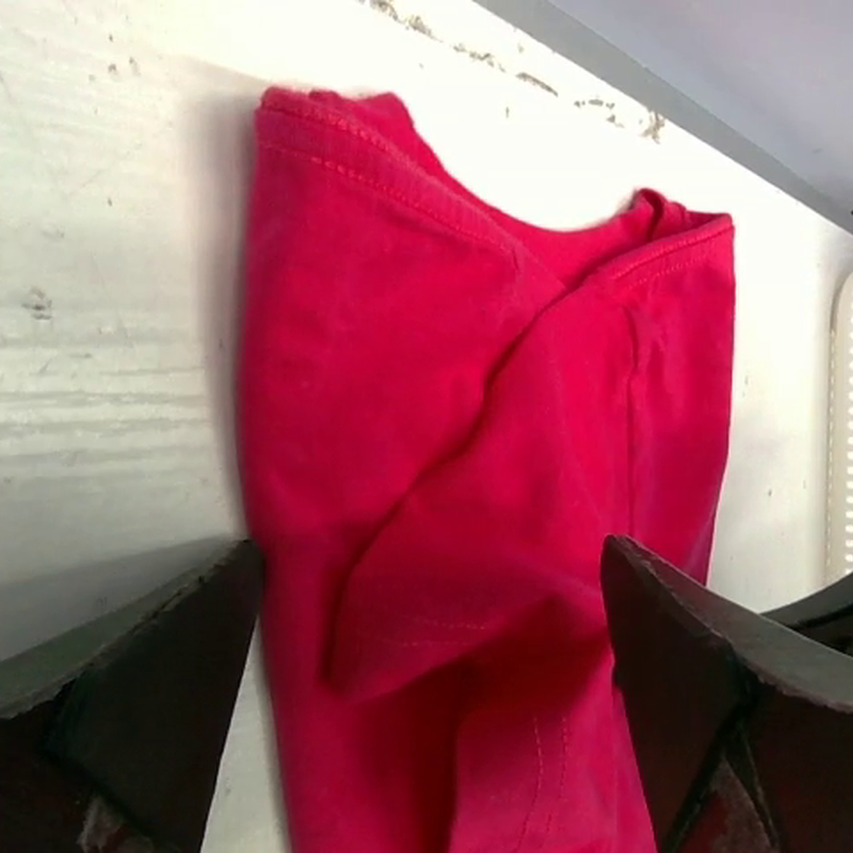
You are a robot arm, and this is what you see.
Operator: How far ahead of your fingertips is the cloth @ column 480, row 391, counting only the way the gripper faces (mm)? A rough figure will do.
Robot: 57mm
Operator: What lateral correction lines the TCP up with the cloth (mm)? A rough figure will do.
Robot: right by 12mm
